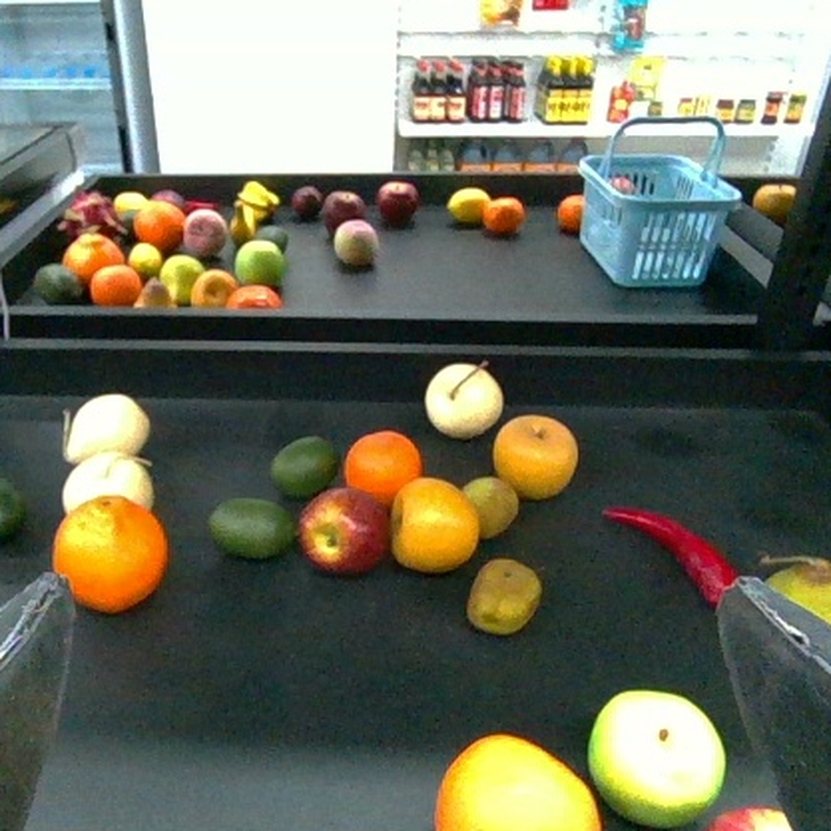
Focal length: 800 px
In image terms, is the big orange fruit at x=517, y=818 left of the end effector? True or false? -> false
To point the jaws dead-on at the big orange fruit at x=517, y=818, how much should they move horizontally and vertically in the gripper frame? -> 10.1cm right, then 35.0cm down.
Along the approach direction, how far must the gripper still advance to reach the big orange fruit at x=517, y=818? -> Approx. 20.4cm.
